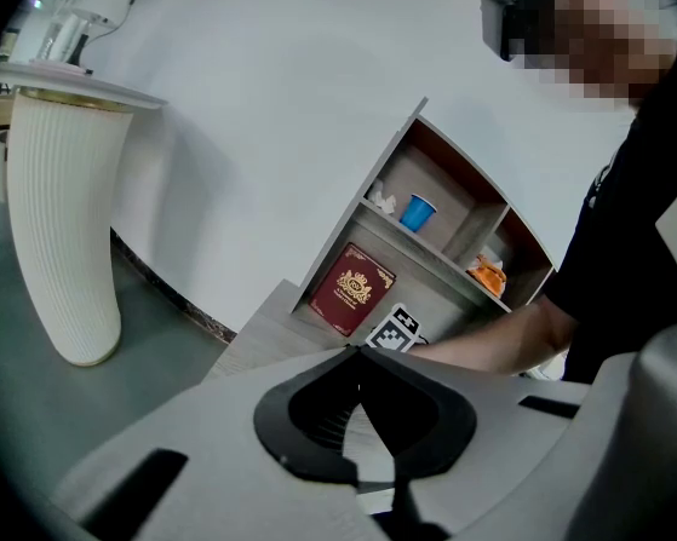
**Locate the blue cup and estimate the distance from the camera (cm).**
(x=419, y=211), 38.6 centimeters

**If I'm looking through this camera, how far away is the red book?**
approximately 49.1 centimeters

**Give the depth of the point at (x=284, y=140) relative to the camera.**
approximately 43.7 centimeters

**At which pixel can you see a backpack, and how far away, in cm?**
I don't see any backpack in this image.

